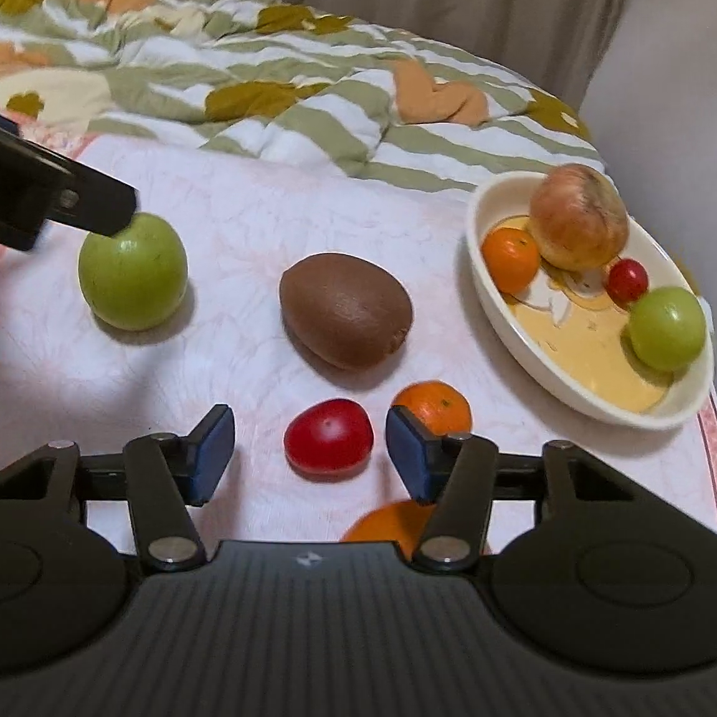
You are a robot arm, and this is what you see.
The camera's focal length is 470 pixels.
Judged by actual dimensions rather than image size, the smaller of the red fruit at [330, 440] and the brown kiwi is the red fruit.
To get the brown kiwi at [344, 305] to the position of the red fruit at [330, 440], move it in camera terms 0.007 metres to the left, 0.051 metres down and 0.022 metres back.
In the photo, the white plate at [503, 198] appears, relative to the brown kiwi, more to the right.
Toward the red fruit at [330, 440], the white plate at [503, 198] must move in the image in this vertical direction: down.
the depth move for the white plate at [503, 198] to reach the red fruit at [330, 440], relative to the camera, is closer
